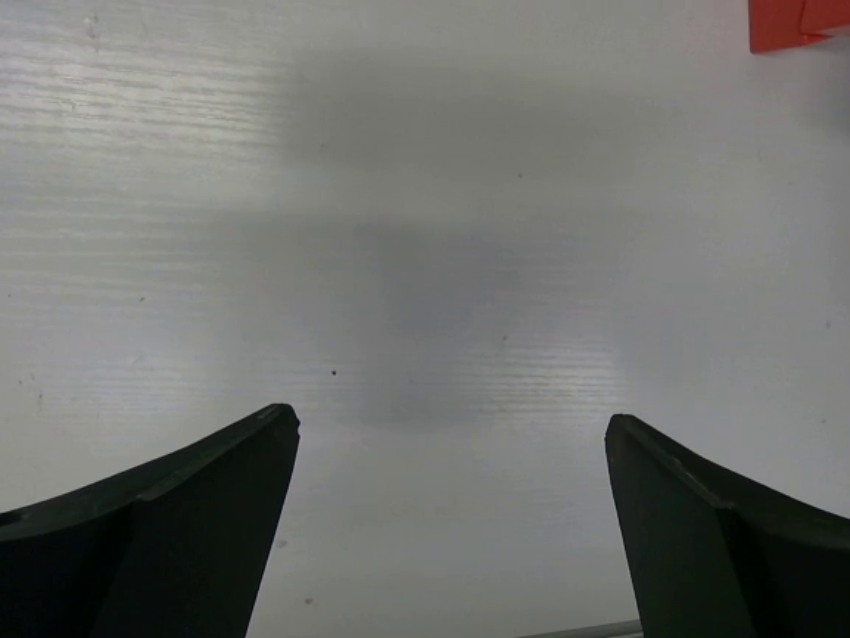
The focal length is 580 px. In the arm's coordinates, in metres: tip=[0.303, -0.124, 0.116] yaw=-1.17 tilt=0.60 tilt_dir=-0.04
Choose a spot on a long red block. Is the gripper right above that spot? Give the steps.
Long red block: pixel (843, 21)
Where the gripper would land: (388, 316)
Offset right in the picture: about 0.158 m
Offset up in the picture: about 0.110 m
Picture right, in the arm's axes = (cos(yaw), sin(yaw)) = (cos(-1.17), sin(-1.17)) = (0.390, -0.921)
Picture up, in the arm's axes = (-sin(yaw), cos(yaw)) = (0.921, 0.390)
Move = offset right * picture right + offset up * picture up = 0.158 * (0.390, -0.921) + 0.110 * (0.921, 0.390) = (0.163, -0.103) m
Goal = tip + move = (0.303, -0.124) + (0.163, -0.103) = (0.466, -0.227) m
Length of the move = sqrt(0.163^2 + (-0.103)^2) = 0.193 m
Lined up (within 0.02 m)? 0.193 >= 0.02, so no
